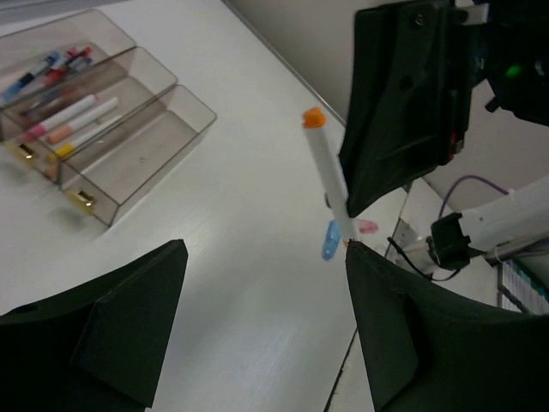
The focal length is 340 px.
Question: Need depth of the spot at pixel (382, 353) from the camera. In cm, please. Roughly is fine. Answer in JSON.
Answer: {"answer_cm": 10}

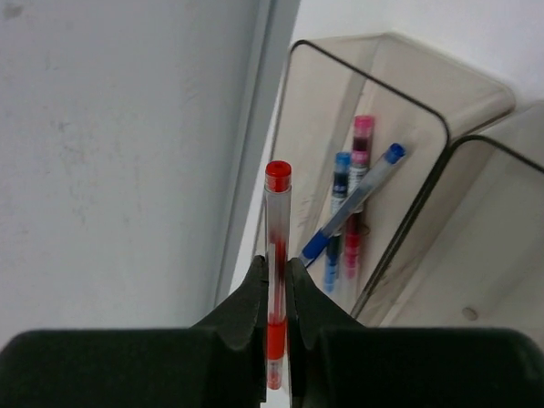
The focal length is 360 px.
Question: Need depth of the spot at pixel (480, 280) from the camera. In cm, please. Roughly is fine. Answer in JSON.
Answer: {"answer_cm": 18}

